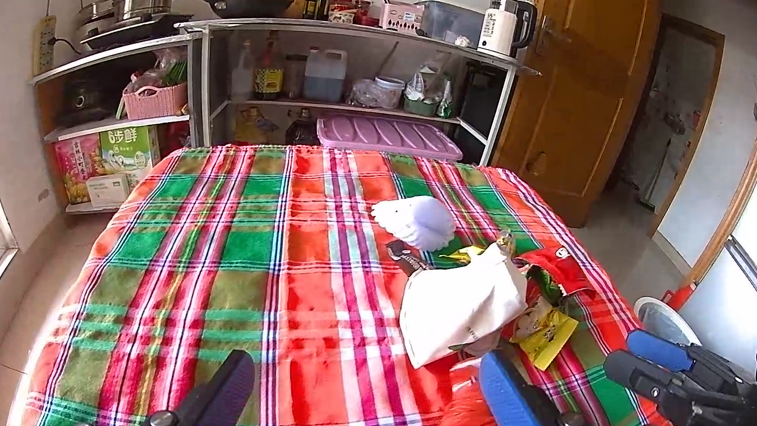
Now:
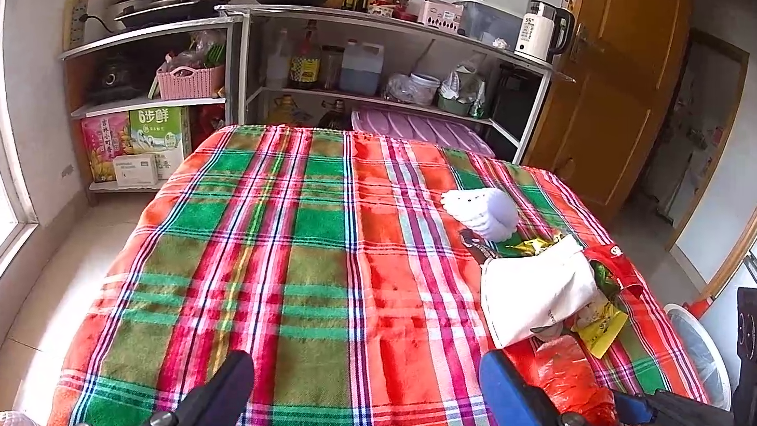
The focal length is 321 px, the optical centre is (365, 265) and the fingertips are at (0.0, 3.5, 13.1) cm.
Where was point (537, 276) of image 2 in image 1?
[458, 289]
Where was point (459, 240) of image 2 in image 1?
[387, 253]
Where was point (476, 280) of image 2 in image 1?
[401, 295]
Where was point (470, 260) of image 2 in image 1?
[399, 273]
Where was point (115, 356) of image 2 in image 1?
[66, 379]
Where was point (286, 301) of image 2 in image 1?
[207, 325]
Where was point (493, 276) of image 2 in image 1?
[414, 291]
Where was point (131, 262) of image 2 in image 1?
[80, 293]
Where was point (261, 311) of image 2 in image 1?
[184, 336]
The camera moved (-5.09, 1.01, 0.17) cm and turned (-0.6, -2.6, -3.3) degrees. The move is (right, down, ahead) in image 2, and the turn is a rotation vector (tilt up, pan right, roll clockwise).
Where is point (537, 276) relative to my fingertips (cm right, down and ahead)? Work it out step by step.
Match in image 1: (458, 289)
Lens distortion: too large to triangulate
Estimated depth ~ 19.4 cm
Right of the camera ~ 11.6 cm
Down from the camera ~ 0.7 cm
Offset = (right, down, depth) - fingertips = (11.6, 0.7, 19.4) - (0.0, 3.5, 13.1) = (11.6, -2.8, 6.3) cm
Would the fingertips close on that exact spot? no
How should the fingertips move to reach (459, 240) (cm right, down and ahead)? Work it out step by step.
Match in image 1: (387, 253)
Lens distortion: small
Corrected for the turn = (387, 253) rotated by (0.6, 2.6, 3.3) degrees = (402, 251)
Shift in x = 402 - 459 = -57 px
Pixels from centre = 402 - 365 = 37 px
Depth = (focal length * move right - pixels from centre * move ahead) / shift = (321 * (-5.09) - 37 * 0.17) / (-57) = (-1633.89 - 6.29) / (-57) = -1640.18 / (-57) = 28.8 cm
Right of the camera ~ 8.8 cm
Down from the camera ~ -2.3 cm
Offset = (right, down, depth) - fingertips = (8.8, -2.3, 28.8) - (0.0, 3.5, 13.1) = (8.8, -5.8, 15.7) cm
Would the fingertips close on that exact spot? no
